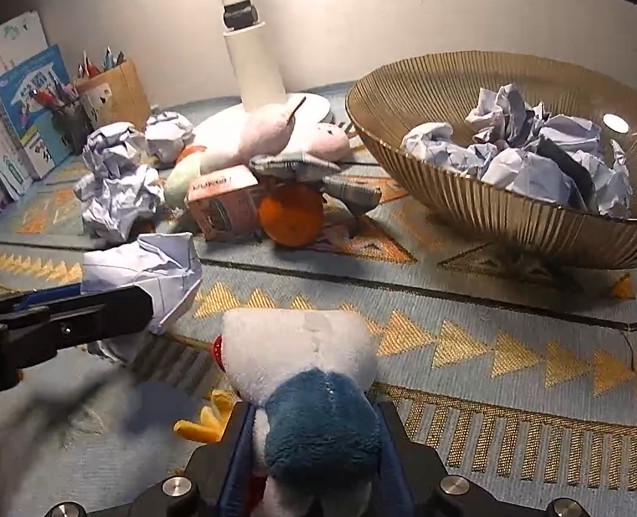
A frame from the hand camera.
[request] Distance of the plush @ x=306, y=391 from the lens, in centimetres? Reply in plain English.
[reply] Looking through the camera, the plush @ x=306, y=391 is about 10.6 cm away.
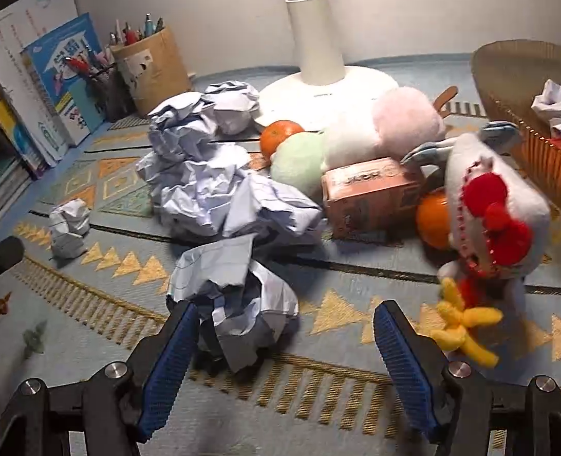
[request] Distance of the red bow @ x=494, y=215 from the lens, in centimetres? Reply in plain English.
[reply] Looking through the camera, the red bow @ x=494, y=215 is about 9.3 cm away.
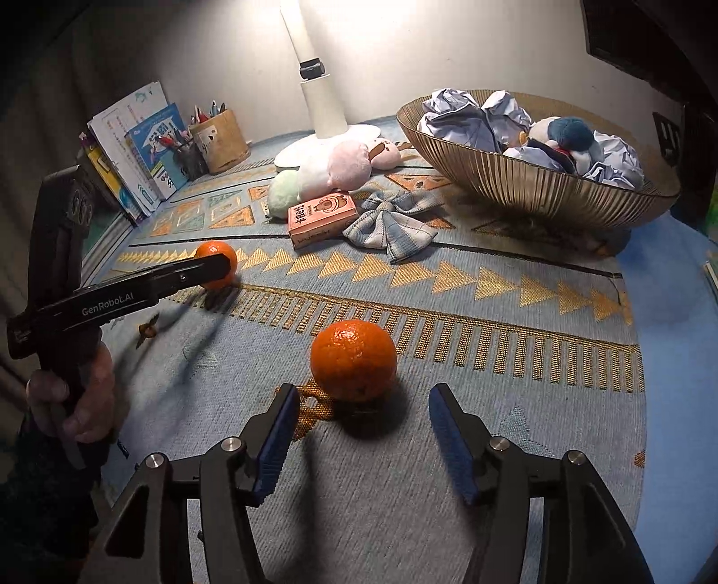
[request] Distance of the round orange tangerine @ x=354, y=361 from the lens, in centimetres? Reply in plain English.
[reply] Looking through the camera, the round orange tangerine @ x=354, y=361 is about 10.8 cm away.
